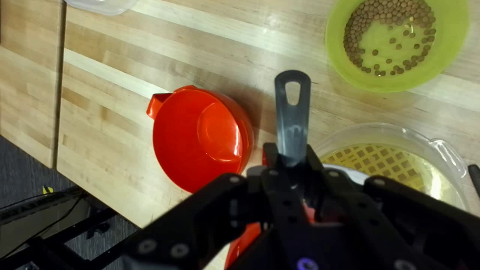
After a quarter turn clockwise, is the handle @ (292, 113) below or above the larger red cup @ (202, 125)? below
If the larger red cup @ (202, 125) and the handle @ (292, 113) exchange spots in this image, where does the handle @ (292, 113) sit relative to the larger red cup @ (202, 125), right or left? left
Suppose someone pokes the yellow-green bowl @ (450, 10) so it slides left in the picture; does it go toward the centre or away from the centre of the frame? toward the centre
